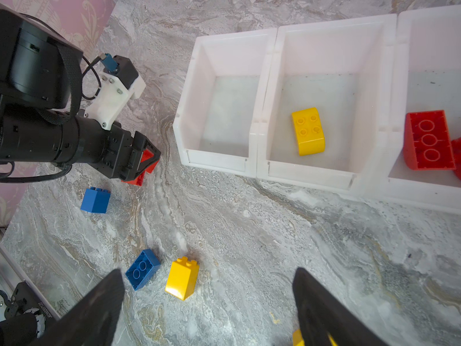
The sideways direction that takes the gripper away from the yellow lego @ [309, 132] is left.
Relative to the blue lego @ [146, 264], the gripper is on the right.
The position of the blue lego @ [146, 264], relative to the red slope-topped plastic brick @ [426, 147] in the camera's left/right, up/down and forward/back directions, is 33.9 centimetres to the left, 16.4 centimetres down and 9.2 centimetres forward.
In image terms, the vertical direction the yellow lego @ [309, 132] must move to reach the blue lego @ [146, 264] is down.
